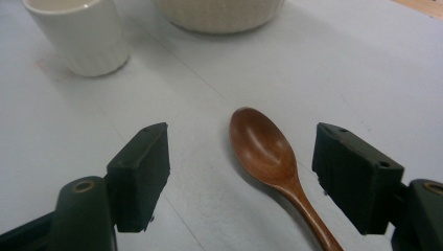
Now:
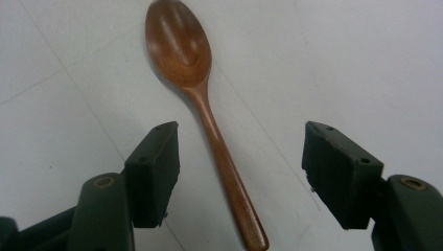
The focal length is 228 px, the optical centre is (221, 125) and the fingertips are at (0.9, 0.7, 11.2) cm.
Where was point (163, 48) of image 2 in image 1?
[250, 149]
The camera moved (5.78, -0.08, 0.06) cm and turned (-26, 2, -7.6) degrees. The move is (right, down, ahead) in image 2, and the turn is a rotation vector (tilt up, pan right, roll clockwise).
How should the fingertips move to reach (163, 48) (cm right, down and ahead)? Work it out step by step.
Match in image 1: (250, 149)
Lens distortion: small
Corrected for the turn = (250, 149) rotated by (26, -2, 7.6) degrees = (247, 46)
Shift in x = 247 - 163 = 84 px
Pixels from centre = 247 - 221 = 26 px
Depth = (focal length * move right - pixels from centre * move ahead) / shift = (228 * 5.78 - 26 * 0.06) / 84 = (1317.84 - 1.56) / 84 = 1316.28 / 84 = 15.7 cm
Right of the camera = (x - centre x) * depth / focal length = (163 - 221) * 15.7 / 228 = -4.0 cm
Down from the camera = (y - centre y) * depth / focal length = (48 - 125) * 15.7 / 228 = -5.3 cm
Offset = (right, down, depth) - fingertips = (-4.0, -5.3, 15.7) - (0.9, 0.7, 11.2) = (-4.9, -6.0, 4.5) cm
Between the fingers? no
